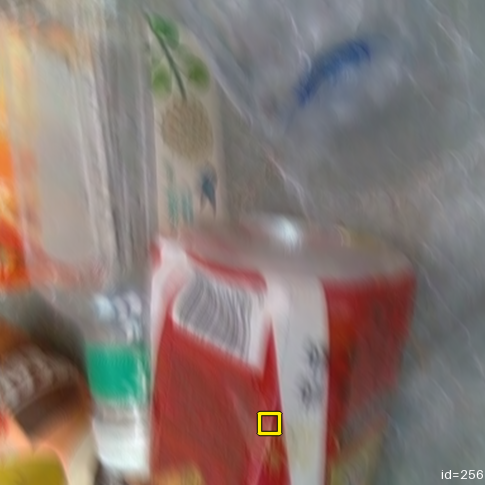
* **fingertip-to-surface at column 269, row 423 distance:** 0.02 m.
